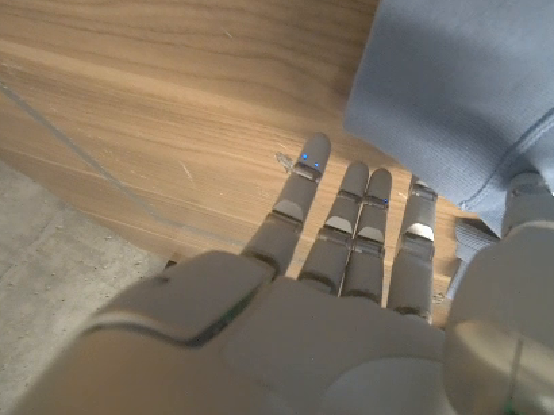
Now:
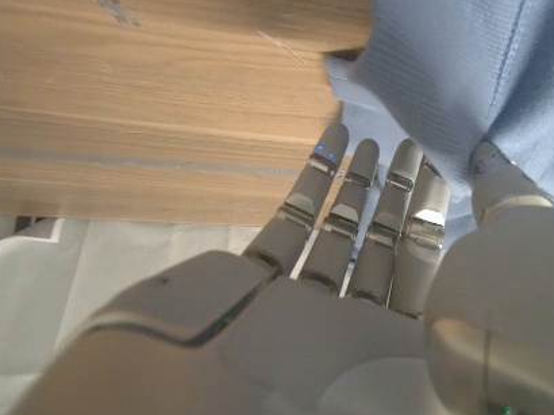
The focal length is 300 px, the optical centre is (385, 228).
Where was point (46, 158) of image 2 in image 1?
[202, 234]
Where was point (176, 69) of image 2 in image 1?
[318, 204]
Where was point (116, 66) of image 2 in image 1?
[274, 195]
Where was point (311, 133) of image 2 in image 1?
hidden
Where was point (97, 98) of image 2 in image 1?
[252, 209]
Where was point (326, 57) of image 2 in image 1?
[458, 221]
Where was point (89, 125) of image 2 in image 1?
[239, 222]
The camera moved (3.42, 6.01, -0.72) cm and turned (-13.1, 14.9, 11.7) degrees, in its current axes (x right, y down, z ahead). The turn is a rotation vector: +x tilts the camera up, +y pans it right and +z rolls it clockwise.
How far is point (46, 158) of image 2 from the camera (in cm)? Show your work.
In image 1: (202, 234)
Lens distortion: small, but non-square pixels can throw off triangulation
Depth by eye ~ 36.4 cm
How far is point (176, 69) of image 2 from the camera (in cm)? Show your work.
In image 1: (318, 204)
Lens distortion: small, but non-square pixels can throw off triangulation
Depth by eye ~ 24.2 cm
